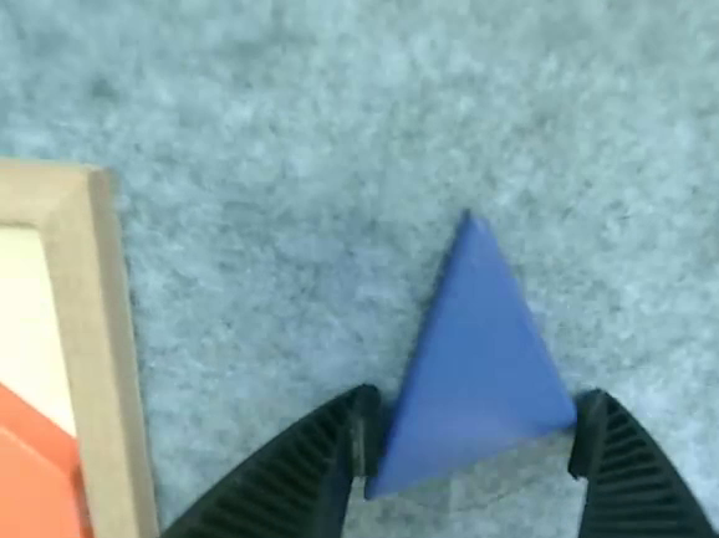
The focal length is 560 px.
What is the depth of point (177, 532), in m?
0.082
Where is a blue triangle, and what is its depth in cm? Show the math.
Pixel: (482, 390)
Edge pixels: (414, 354), (575, 410)
Size in the image = sqrt((575 - 414)^2 + (410 - 354)^2) = 170 px
Physical size: about 3.3 cm
Depth = focal length * physical size / size in the image = 560 * 3.3 / 170 = 10.9 cm
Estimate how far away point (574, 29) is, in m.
0.091
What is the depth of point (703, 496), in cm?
12.6
